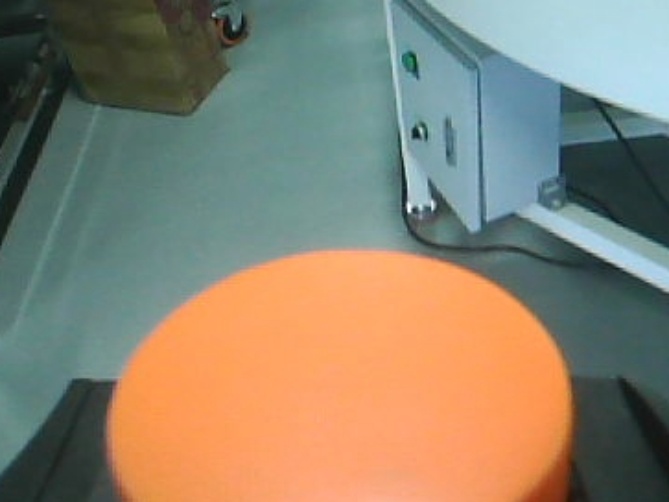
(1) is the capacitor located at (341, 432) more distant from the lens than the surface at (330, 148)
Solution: Nope
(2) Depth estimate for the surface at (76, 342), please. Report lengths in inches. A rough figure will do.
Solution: 62 in
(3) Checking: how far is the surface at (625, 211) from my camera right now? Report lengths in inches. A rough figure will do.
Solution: 63 in
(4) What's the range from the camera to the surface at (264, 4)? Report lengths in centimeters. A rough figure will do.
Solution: 239 cm
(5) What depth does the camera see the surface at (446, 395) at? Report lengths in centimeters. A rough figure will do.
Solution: 8 cm
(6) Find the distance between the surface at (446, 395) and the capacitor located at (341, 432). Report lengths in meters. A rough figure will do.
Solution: 0.01 m
